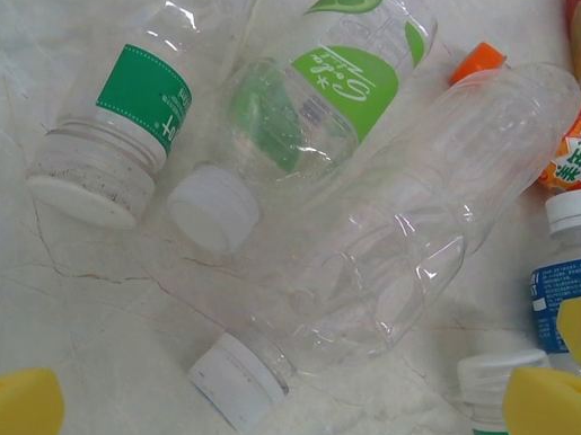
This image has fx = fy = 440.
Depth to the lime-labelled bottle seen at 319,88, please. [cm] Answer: 17.3 cm
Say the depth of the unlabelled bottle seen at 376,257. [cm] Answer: 16.5 cm
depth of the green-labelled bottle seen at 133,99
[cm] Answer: 14.8 cm
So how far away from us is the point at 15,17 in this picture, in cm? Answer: 18.7 cm
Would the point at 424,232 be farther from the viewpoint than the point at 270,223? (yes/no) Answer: no
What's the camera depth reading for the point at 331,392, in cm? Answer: 19.6 cm
